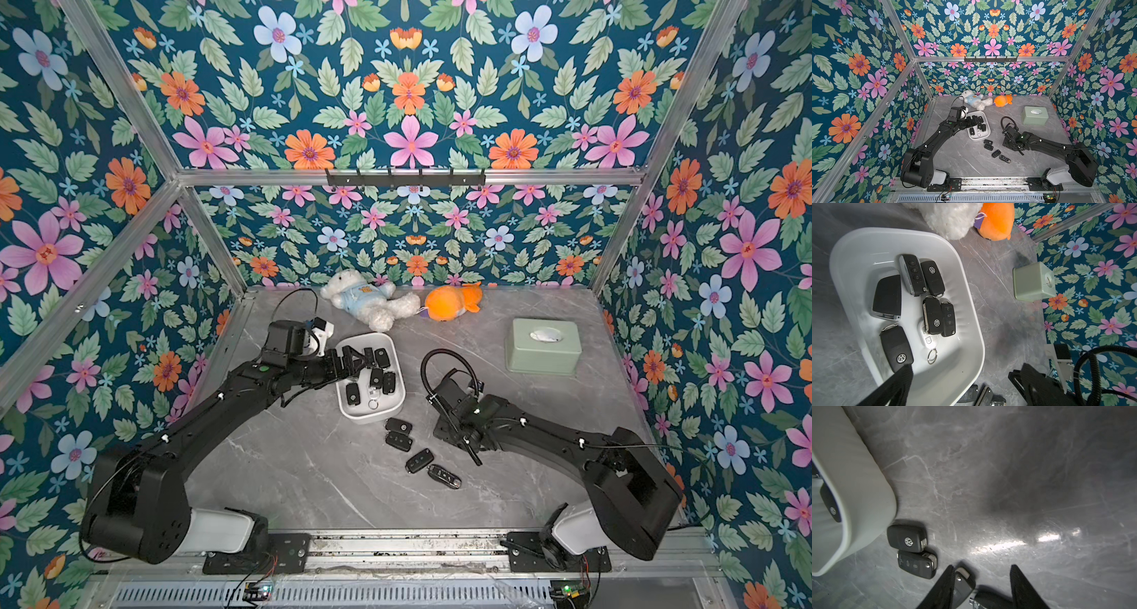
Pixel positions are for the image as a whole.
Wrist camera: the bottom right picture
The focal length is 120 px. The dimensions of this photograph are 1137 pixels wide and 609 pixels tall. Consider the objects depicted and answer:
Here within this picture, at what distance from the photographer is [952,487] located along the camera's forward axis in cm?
14.7

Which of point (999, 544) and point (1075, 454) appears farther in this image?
point (999, 544)

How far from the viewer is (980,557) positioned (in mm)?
154

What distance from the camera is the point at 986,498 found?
136mm

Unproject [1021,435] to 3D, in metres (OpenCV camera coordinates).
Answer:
(0.046, -0.067, 0.113)

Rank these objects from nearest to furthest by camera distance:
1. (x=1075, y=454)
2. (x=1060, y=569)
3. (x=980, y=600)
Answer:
(x=1075, y=454), (x=1060, y=569), (x=980, y=600)

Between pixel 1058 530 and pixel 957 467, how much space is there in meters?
0.128

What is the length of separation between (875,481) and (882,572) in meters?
0.169

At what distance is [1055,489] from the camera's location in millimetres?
113

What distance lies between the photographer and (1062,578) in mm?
127

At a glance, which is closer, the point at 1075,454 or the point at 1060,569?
the point at 1075,454

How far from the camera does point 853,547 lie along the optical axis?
14.3 cm

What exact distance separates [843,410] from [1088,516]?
0.344 metres

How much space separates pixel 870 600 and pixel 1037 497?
377 mm

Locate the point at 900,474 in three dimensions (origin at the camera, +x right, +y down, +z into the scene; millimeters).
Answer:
(-106, -45, 169)

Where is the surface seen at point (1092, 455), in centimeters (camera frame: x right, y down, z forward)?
(10.4, -4.3, 9.9)

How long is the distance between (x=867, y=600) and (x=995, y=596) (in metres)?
0.295

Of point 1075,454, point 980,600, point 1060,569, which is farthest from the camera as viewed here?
point 980,600

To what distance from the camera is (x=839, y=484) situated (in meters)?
0.114

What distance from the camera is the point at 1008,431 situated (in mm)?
116

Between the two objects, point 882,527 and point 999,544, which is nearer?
point 999,544

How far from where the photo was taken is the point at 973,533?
150 mm

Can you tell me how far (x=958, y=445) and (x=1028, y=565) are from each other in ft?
0.503
